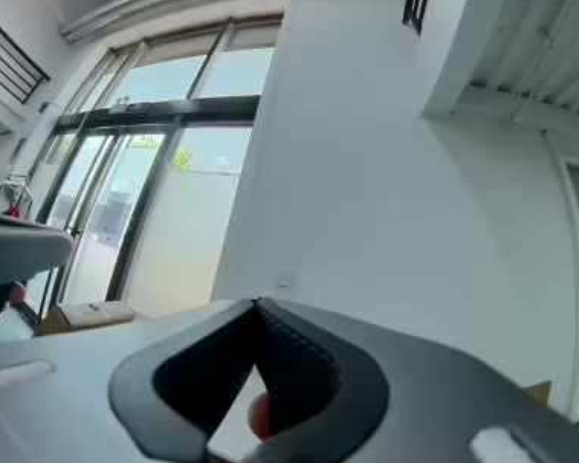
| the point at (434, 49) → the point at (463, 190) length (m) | 0.8 |
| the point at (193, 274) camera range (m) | 1.6 |
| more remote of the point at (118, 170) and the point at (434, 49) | point at (118, 170) |
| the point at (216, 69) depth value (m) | 2.3 |
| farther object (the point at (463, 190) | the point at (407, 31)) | point at (407, 31) |
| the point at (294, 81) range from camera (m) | 1.5 |
